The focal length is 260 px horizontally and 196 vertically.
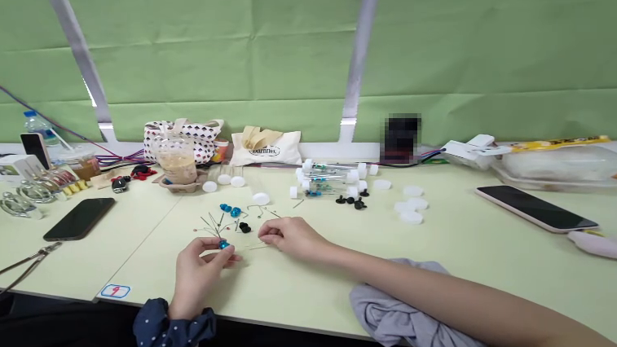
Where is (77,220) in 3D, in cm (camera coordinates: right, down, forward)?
(-47.4, 12.8, 43.5)

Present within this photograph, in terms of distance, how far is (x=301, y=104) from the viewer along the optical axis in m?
0.720

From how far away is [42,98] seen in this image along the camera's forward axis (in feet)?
2.114

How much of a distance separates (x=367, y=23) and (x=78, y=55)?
78.2cm

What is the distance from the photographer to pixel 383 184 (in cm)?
65.7

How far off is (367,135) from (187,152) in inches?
19.34

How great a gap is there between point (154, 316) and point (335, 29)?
2.541 feet

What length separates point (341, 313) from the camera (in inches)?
12.64

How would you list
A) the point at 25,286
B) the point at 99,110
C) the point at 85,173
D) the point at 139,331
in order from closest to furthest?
the point at 139,331 → the point at 25,286 → the point at 85,173 → the point at 99,110

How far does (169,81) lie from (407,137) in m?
0.670

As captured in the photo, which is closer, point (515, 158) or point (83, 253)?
point (83, 253)

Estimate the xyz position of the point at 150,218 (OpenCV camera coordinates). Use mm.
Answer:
(-323, 124, 471)

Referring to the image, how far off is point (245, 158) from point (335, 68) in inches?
14.47

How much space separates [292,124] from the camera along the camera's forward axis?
0.749 meters

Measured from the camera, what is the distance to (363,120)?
2.495 feet

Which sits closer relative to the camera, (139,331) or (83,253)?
(139,331)

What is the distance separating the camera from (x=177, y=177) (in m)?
0.541

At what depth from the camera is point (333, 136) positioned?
0.771m

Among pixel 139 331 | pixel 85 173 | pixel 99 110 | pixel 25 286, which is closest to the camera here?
pixel 139 331

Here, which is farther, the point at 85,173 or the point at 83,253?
the point at 85,173

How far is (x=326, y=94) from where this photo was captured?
70.1 centimetres

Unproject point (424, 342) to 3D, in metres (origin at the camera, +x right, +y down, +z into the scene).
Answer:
(0.116, 0.233, 0.296)

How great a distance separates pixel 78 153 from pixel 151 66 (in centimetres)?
37.1
